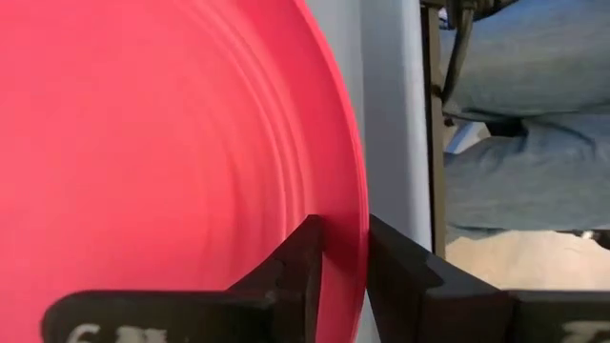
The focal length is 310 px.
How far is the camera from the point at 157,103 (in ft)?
0.388

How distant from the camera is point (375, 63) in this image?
15.3 cm

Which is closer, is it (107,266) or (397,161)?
(107,266)

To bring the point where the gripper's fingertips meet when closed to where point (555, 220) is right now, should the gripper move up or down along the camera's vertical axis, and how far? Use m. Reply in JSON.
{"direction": "down", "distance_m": 0.046}

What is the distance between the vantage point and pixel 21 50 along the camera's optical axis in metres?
0.113

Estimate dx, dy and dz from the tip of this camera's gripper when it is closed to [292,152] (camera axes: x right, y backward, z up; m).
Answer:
(-0.016, -0.005, 0.027)

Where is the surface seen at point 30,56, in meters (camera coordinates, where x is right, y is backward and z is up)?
(-0.103, -0.113, 0.044)

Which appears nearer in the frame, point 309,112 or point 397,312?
point 397,312

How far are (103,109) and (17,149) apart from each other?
0.034 meters

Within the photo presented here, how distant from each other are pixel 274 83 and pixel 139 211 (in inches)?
2.89

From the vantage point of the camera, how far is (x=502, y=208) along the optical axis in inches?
18.60

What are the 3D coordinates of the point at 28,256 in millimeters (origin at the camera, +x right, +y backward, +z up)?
(-107, -117, -31)

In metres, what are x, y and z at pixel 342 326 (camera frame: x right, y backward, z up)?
(0.011, -0.097, -0.048)

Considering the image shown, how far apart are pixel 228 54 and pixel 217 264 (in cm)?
8.2

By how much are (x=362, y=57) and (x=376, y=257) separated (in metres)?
0.110

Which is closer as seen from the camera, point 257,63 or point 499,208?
point 257,63

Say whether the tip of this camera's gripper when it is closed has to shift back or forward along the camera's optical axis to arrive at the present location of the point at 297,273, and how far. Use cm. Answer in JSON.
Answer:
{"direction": "back", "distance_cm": 4.6}

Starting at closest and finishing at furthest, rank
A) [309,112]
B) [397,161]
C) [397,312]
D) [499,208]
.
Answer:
[397,312] → [309,112] → [397,161] → [499,208]

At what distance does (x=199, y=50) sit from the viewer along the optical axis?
0.114m

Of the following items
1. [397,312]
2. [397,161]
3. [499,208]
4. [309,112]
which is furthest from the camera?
[499,208]

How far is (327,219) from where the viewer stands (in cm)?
10.5

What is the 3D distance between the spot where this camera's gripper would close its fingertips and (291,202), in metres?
0.020

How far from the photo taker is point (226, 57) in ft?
0.372

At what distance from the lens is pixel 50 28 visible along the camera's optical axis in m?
0.112

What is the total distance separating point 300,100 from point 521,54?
1.608 feet

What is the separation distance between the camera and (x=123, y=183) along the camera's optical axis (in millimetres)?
121
